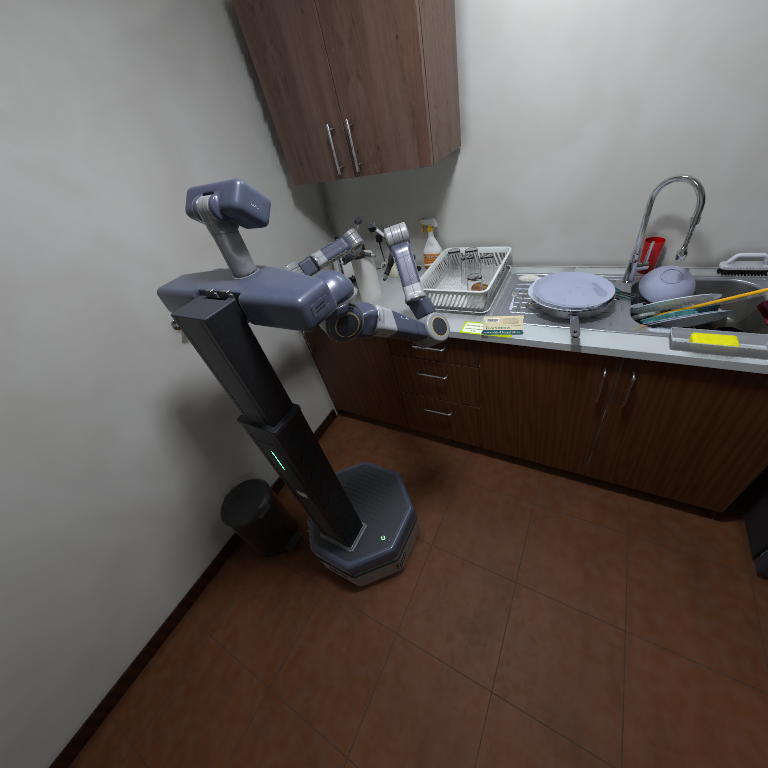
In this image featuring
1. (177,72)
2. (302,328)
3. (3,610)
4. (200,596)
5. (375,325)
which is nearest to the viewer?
(302,328)

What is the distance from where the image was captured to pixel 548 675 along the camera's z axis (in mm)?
1183

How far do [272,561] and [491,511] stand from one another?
3.788 feet

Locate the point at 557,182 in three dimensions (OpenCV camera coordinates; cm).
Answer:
(71.3, -82.8, 135.0)

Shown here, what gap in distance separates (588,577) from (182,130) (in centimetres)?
238.4

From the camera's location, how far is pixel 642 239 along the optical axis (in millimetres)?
1238

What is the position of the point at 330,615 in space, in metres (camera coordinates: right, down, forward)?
(-0.239, 1.033, 1.467)

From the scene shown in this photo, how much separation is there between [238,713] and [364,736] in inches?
20.27

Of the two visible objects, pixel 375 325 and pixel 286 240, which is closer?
pixel 375 325

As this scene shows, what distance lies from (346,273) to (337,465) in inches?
45.93

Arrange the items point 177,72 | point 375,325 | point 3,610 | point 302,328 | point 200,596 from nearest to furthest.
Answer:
1. point 302,328
2. point 375,325
3. point 3,610
4. point 177,72
5. point 200,596

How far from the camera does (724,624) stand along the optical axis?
1.185 meters

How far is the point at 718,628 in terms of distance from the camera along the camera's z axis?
1181 millimetres

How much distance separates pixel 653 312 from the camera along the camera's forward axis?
3.950 feet

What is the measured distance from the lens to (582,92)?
1.150 meters

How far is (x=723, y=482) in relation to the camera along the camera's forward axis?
4.139ft

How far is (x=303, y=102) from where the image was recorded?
1.289 meters

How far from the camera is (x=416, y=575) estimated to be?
1513 mm

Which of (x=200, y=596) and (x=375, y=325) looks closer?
(x=375, y=325)

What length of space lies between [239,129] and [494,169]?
3.648ft

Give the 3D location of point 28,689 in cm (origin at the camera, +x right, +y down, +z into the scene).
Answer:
(-122.3, 105.1, 113.0)

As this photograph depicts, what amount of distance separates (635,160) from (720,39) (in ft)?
1.027

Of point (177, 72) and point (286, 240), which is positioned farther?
point (286, 240)
